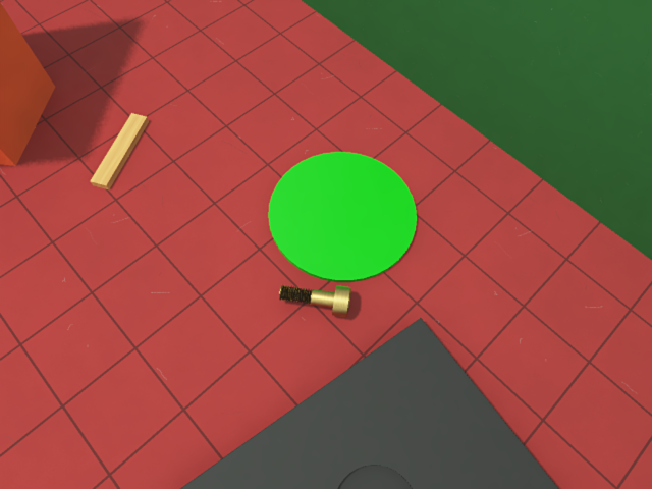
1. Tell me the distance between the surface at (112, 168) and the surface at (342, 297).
19 centimetres.
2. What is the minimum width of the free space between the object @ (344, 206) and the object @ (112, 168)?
11 centimetres.
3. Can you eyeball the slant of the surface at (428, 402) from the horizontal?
0°.
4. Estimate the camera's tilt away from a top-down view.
26°.
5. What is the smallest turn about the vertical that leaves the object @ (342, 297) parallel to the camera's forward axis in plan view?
84°.
